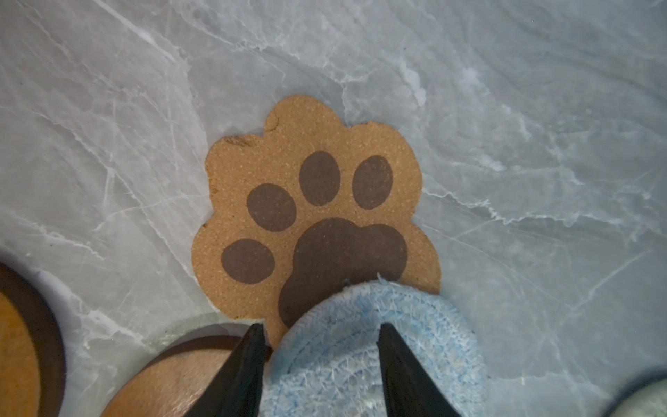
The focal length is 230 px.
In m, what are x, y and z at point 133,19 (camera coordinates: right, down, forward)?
(-0.098, -0.087, 0.119)

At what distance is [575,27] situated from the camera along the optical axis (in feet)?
0.42

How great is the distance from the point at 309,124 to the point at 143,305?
0.385 feet

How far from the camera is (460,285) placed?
0.402ft

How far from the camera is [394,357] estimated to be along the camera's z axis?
2.98 inches

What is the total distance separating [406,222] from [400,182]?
0.02 metres

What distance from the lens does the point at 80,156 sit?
116 millimetres

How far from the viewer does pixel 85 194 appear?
0.12 m

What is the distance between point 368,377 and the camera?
0.348 feet

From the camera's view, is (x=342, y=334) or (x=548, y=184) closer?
(x=342, y=334)

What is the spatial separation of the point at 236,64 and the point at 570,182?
0.615ft

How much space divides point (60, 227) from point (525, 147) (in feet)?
0.79

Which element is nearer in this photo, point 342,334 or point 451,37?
point 342,334

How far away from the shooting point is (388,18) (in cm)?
12.5

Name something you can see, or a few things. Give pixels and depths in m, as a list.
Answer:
- grey-blue coaster (360, 364): 0.106 m

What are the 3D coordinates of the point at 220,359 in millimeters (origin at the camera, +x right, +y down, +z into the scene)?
(-48, 68, 108)

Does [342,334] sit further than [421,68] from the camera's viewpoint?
No

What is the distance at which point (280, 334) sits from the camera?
0.375 feet
